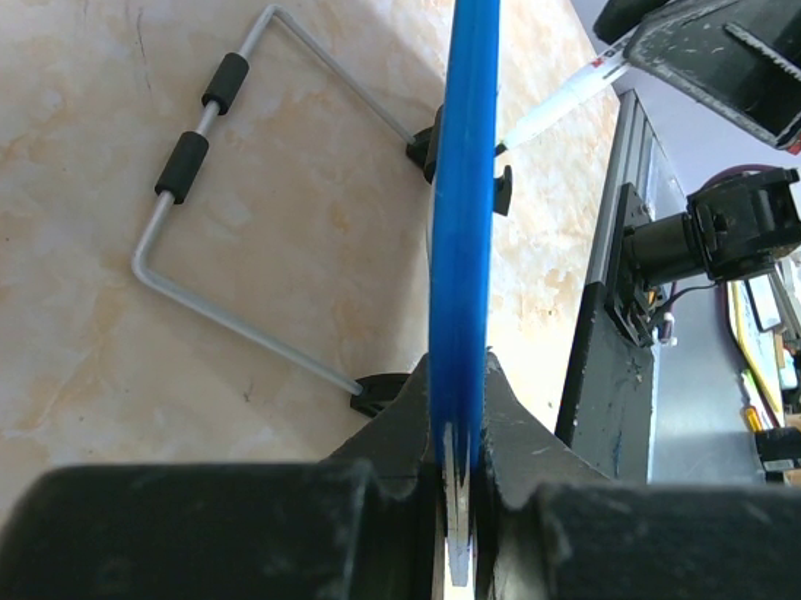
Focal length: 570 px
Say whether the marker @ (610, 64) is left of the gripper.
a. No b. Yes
a
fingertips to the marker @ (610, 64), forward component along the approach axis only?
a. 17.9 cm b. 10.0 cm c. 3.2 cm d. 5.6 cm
b
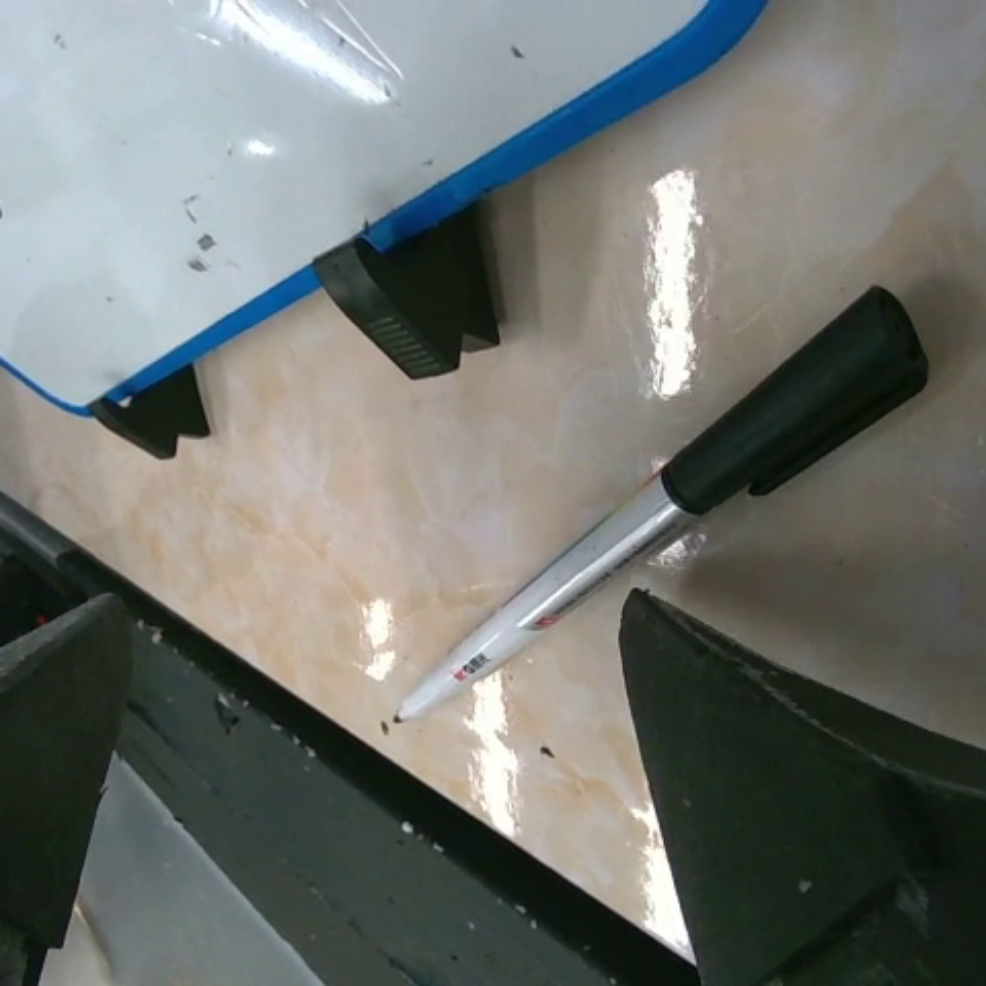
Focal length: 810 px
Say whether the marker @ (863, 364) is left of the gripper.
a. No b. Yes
a
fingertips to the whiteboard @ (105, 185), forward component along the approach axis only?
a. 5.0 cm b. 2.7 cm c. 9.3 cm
c
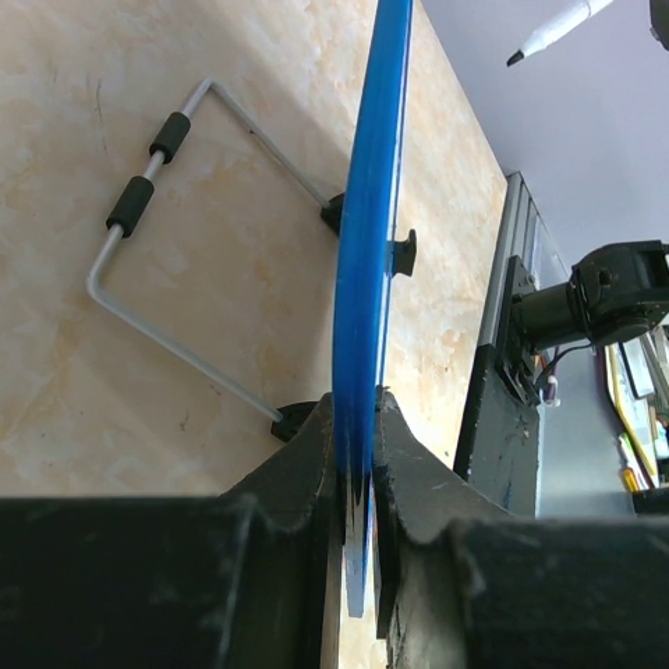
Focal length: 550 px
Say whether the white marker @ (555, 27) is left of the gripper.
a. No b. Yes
a
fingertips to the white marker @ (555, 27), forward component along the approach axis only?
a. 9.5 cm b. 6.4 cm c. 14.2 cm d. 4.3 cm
c
